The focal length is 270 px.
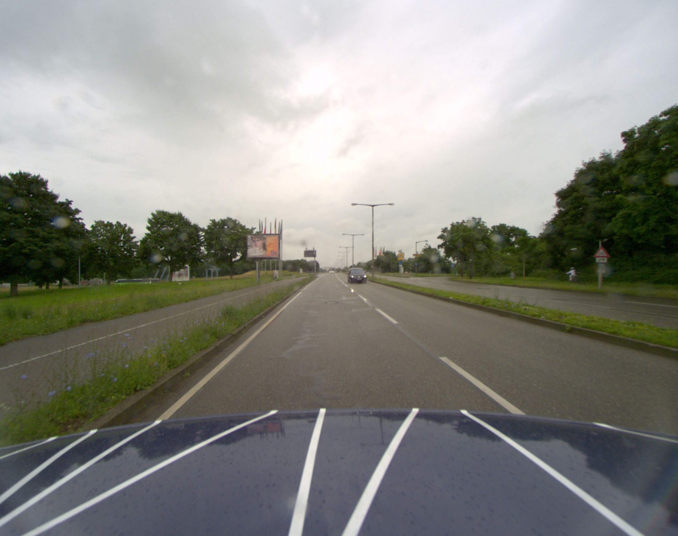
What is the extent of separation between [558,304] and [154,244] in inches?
2077

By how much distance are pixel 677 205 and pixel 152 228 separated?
2440 inches

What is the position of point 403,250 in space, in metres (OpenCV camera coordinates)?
(12.88, -3.53, 56.76)

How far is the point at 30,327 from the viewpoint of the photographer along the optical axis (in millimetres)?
6706

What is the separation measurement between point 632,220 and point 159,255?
56.8 meters

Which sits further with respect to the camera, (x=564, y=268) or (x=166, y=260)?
(x=166, y=260)

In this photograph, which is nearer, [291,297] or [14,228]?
[291,297]

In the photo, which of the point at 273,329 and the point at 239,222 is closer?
the point at 273,329

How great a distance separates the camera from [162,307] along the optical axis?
419 inches

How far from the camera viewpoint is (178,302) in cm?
1197

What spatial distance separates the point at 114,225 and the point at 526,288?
62.9 m

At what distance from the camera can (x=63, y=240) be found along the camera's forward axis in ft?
100

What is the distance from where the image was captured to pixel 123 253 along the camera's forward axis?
45.1 meters

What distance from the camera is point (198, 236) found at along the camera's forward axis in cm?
5153

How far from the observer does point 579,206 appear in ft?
89.3

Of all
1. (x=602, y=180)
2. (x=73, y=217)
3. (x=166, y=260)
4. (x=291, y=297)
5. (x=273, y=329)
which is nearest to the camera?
(x=273, y=329)

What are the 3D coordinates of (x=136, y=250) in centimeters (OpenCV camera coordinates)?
(-3763, -327, 4843)

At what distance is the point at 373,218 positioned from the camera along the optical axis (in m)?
36.9

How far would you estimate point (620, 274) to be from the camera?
24792 mm

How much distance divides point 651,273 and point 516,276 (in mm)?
15305

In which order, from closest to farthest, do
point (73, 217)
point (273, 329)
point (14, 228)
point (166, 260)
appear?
point (273, 329) → point (14, 228) → point (73, 217) → point (166, 260)

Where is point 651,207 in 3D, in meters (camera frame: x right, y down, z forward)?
(19.41, -3.77, 18.46)

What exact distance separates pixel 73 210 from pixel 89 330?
41551 millimetres
